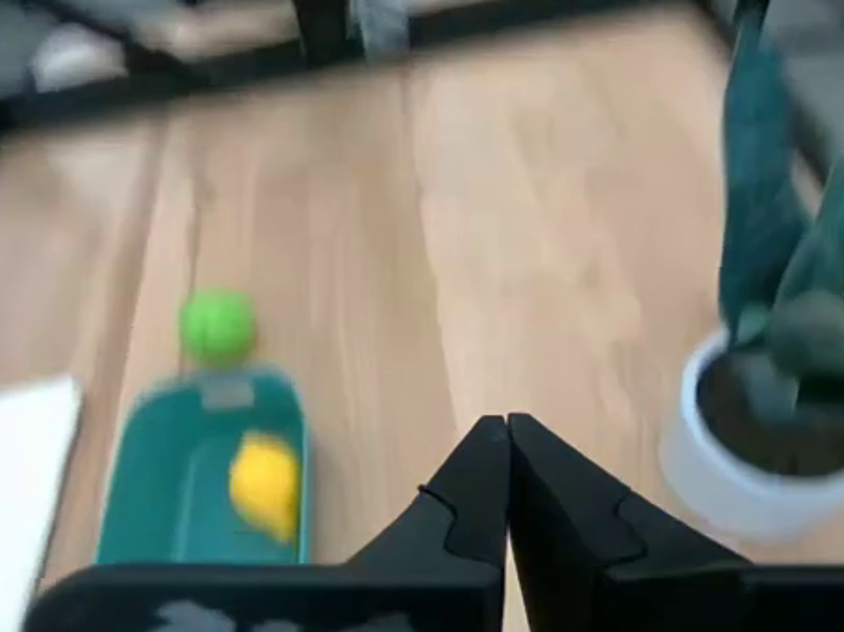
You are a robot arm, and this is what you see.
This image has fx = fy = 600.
**Should the camera swing right or left to bring the yellow produce toward the centre of the view?**
left

**From which side should air be blown at the yellow produce to move it away from the photo's middle, left or right?**
right

